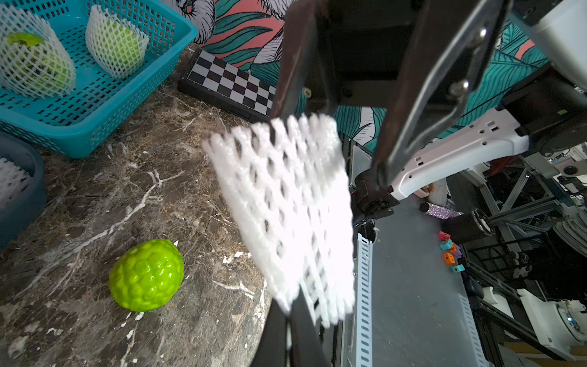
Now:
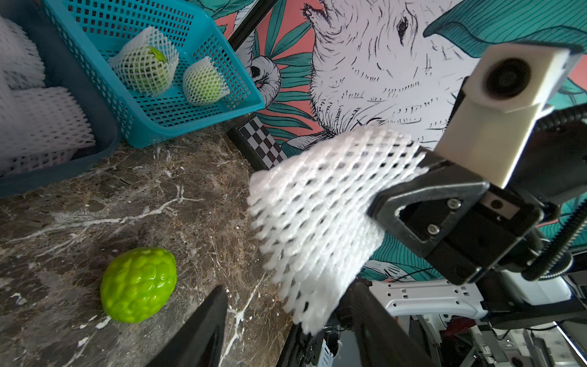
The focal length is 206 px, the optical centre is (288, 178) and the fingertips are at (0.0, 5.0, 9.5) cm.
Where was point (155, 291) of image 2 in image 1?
[159, 279]
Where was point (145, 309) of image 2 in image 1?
[160, 295]
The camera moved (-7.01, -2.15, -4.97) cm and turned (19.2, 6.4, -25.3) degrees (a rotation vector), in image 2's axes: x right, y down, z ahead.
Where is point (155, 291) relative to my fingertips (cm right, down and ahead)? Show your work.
Match in image 1: (159, 279)
Lens distortion: small
Without the rotation = (159, 279) rotated by (-19.2, -6.4, 25.3) degrees = (31, 298)
Disparity in x = 31 - 155 = -124 px
Pixels from centre = 31 - 288 = -257 px
Depth = (focal length · move right - pixels from centre · move ahead) / disparity = (206 · (-7.01) - (-257) · (-4.97)) / (-124) = (-1444.06 - 1277.29) / (-124) = -2721.35 / (-124) = 21.9 cm
Right of the camera ≈ -14.1 cm
Down from the camera ≈ 11.3 cm
Offset = (right, down, depth) - fingertips = (-14.1, 11.3, 21.9) - (0.0, 5.0, 9.5) = (-14.1, 6.3, 12.4) cm
Would the fingertips close on that exact spot? no
